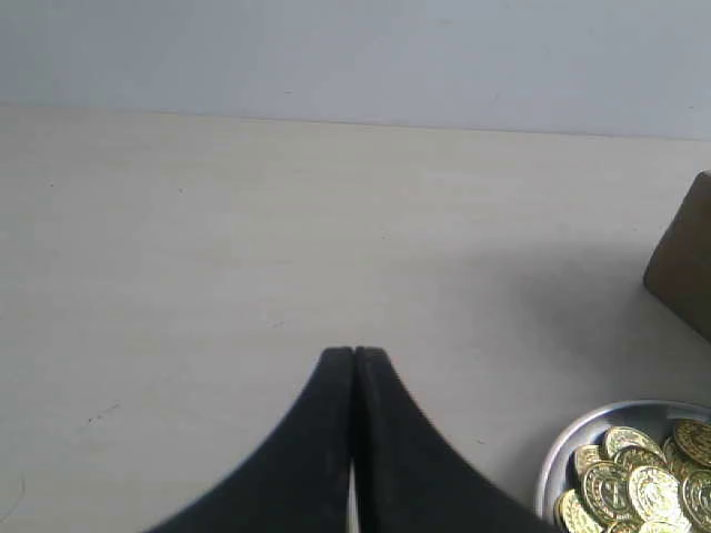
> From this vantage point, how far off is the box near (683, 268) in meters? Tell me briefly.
Around 0.414 metres.
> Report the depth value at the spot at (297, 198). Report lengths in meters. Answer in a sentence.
It's roughly 0.512 metres from the lens.
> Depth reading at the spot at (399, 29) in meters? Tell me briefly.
Roughly 0.619 metres.
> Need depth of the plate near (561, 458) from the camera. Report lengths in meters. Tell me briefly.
Estimated at 0.287 metres.
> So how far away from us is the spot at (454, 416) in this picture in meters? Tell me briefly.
Maybe 0.323 metres.
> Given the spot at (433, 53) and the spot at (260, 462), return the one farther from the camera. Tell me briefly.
Farther: the spot at (433, 53)
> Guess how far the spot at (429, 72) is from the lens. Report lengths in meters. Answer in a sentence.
It's about 0.654 metres away.
